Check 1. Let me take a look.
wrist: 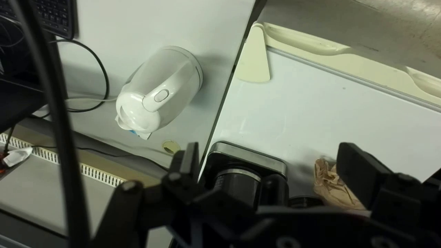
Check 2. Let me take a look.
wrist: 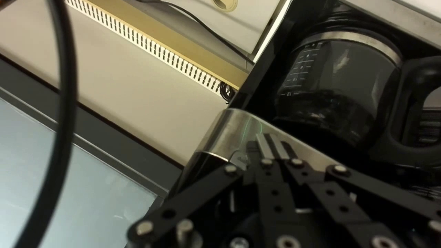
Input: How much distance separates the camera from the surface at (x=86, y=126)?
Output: 54.4 cm.
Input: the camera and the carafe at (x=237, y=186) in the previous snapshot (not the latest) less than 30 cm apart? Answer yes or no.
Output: No.
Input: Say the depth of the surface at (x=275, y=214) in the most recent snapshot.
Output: 8.5 cm.
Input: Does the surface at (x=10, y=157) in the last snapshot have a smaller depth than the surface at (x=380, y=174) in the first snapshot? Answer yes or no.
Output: No.
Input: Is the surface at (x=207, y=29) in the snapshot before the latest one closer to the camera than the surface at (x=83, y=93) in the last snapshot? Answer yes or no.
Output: No.
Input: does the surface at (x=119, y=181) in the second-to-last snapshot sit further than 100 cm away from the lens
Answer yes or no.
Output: No.
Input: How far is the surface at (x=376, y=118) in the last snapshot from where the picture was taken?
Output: 23.3 cm.
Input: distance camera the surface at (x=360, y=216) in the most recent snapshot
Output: 8.3 cm.
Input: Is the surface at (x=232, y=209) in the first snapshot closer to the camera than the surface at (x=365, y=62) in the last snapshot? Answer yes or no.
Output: Yes.
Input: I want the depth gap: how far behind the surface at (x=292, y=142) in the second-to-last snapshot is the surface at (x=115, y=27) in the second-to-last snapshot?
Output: 20.8 cm.
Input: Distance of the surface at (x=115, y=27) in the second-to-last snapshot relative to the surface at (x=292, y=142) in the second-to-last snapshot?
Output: 61.1 cm.
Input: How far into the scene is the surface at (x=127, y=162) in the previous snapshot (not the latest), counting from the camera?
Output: 100.3 cm.
